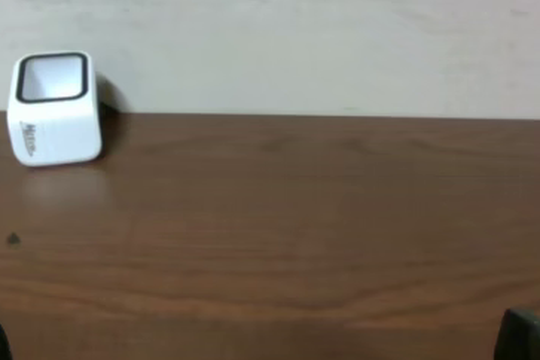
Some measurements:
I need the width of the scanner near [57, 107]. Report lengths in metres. about 0.091 m
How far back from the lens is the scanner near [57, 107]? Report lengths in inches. about 18.4 in
